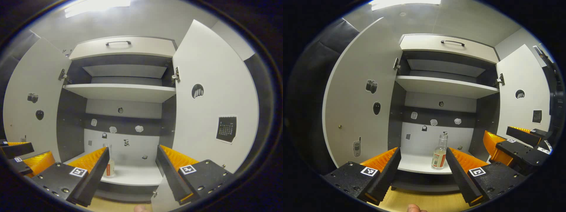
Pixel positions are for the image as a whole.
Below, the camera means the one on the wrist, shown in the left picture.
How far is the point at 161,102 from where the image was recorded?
0.57 meters

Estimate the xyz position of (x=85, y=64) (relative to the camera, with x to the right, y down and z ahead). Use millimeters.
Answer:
(-283, -249, 380)

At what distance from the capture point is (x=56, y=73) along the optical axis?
0.23 metres

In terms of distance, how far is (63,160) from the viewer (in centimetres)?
25.8

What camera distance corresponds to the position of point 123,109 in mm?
594

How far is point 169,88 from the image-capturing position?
33.2 centimetres

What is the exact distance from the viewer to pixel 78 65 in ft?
1.25

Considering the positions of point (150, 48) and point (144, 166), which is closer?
point (150, 48)

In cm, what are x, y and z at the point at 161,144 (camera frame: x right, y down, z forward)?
(11.7, 24.1, 47.6)

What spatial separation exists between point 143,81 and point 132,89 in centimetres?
29.5

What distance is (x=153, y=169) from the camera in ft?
1.36

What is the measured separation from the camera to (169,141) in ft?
1.20

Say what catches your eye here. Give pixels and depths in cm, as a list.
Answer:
- bottle (110,169): 30.6 cm

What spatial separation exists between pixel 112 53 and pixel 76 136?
540 mm

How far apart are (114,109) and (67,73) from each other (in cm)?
37.7

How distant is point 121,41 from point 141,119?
0.51 metres

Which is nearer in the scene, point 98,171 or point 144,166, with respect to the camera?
point 98,171

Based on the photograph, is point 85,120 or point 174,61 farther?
point 85,120
